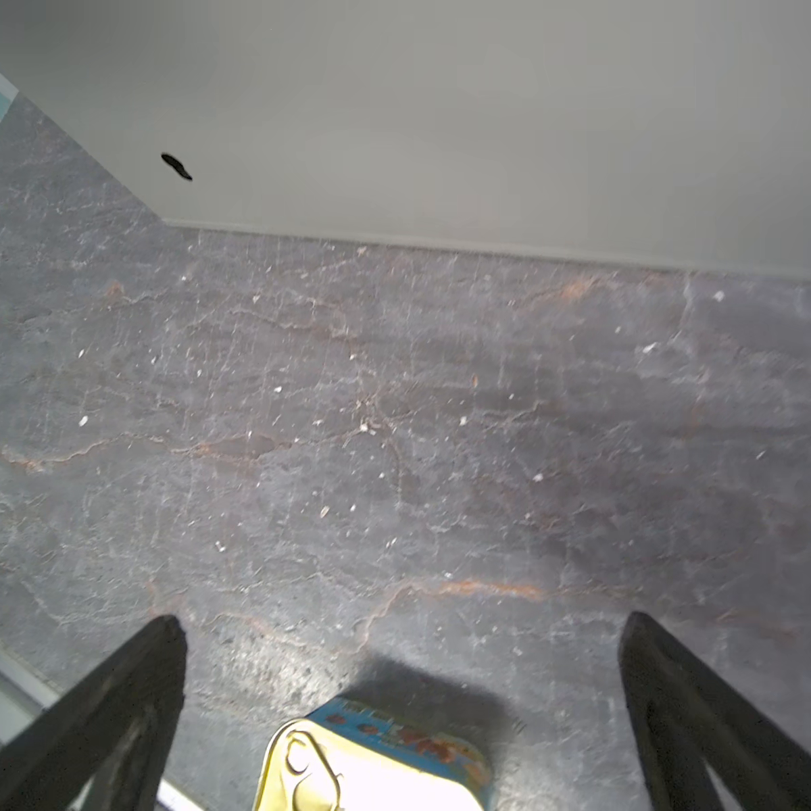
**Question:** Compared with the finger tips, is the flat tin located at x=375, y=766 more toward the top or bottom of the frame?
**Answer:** bottom

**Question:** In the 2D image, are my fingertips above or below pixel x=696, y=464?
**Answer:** below

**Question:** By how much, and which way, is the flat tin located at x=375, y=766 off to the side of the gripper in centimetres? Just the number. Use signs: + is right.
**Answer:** -1.0

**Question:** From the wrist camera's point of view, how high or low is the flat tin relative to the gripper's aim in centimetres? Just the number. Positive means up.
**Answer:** -13.2

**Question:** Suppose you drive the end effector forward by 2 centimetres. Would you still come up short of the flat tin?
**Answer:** yes

